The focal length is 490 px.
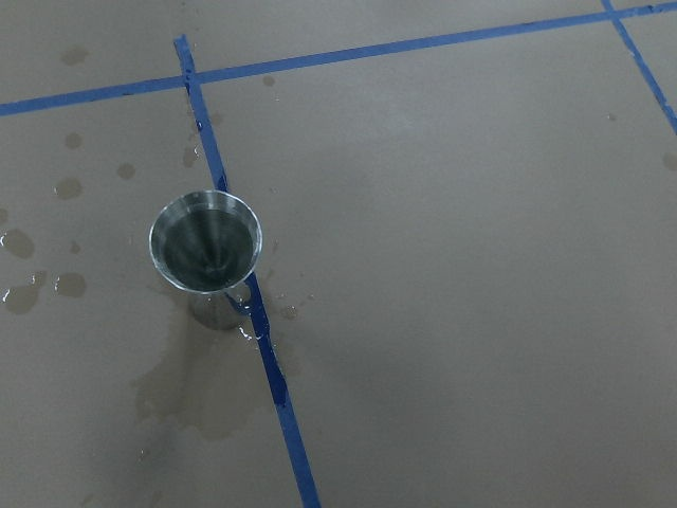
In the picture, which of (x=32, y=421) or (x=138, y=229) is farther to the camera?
(x=138, y=229)

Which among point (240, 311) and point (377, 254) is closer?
point (240, 311)

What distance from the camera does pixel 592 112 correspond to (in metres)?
0.427

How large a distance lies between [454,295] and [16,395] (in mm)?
283

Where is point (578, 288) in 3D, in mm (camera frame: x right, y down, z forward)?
(179, 24, 369)

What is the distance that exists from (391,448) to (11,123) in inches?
13.25

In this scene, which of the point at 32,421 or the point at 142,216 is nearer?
the point at 32,421

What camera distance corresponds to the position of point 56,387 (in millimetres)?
290

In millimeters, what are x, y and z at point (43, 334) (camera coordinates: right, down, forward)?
(-179, 48, 298)

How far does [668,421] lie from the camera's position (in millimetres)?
347

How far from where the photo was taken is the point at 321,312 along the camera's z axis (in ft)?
1.086

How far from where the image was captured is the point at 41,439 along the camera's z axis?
0.280 m

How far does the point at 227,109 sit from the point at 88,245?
5.47 inches

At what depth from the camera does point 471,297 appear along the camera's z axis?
13.88 inches

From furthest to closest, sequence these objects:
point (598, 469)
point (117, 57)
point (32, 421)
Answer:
point (117, 57), point (598, 469), point (32, 421)

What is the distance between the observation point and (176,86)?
0.368m

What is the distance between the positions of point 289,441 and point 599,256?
0.888ft

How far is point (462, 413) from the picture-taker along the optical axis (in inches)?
12.78

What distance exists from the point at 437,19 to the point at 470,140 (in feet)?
0.398

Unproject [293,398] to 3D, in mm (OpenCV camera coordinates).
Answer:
(-29, 89, 310)

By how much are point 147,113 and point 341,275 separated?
183mm

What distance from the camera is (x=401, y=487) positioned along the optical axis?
30.4 centimetres

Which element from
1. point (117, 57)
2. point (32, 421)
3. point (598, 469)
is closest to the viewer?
point (32, 421)
